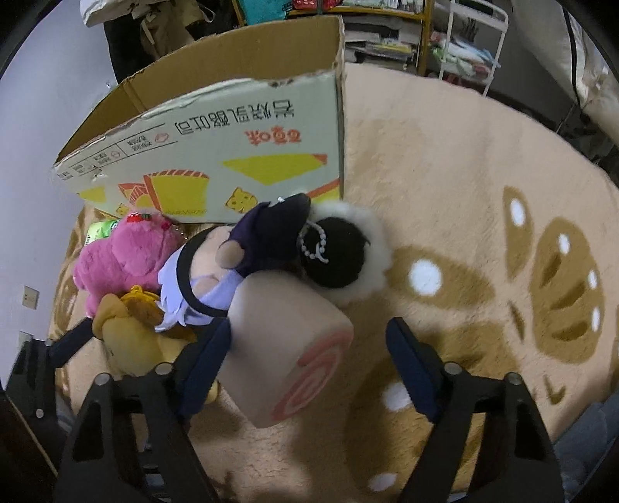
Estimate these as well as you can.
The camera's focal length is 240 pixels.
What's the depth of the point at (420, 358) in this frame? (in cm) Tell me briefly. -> I'd estimate 7.6 centimeters.
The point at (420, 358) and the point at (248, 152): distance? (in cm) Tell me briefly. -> Around 11.8 centimeters.
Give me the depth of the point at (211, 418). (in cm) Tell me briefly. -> Roughly 13.7 centimeters from the viewpoint.
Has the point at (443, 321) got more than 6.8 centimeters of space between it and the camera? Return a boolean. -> true
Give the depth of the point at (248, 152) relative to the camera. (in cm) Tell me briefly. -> Estimated at 10.6 centimeters.
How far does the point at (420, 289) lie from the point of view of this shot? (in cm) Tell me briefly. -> That's 15.2 centimeters.
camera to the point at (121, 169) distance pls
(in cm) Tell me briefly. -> About 11.7 centimeters from the camera.
